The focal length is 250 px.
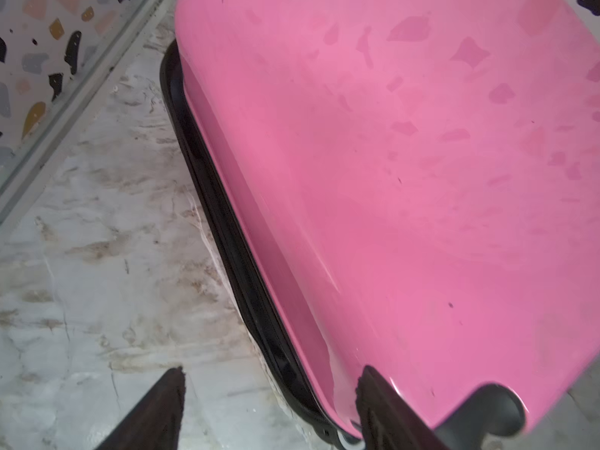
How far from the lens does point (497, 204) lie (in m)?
0.169

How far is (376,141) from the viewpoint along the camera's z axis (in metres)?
0.163

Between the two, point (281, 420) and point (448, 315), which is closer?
point (448, 315)

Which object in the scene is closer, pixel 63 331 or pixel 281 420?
pixel 63 331

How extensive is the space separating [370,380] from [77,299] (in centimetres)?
32.3

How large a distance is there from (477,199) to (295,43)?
14.3cm

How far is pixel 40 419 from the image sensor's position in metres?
0.222

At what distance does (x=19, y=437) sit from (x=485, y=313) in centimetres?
40.7

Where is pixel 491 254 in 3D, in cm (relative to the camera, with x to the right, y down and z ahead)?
(11.1, 1.6, 16.3)

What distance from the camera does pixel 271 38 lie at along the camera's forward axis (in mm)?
157

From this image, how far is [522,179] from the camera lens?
6.81 inches

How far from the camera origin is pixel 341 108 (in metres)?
0.161

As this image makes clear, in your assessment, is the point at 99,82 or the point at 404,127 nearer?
the point at 404,127

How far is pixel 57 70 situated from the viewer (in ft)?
1.077

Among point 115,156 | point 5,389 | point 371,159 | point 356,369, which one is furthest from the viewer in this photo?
point 115,156

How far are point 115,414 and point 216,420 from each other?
4.15 inches

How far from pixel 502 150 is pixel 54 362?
0.426 meters

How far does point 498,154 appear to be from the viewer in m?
0.174

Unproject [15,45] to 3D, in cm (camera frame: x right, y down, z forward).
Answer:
(-33.4, -19.8, 26.9)

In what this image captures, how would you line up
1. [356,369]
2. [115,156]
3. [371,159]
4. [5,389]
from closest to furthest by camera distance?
[356,369]
[371,159]
[5,389]
[115,156]

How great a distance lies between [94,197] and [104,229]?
0.041m

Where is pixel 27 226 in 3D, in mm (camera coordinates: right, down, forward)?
(-312, 2, 258)

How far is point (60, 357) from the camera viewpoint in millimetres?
239
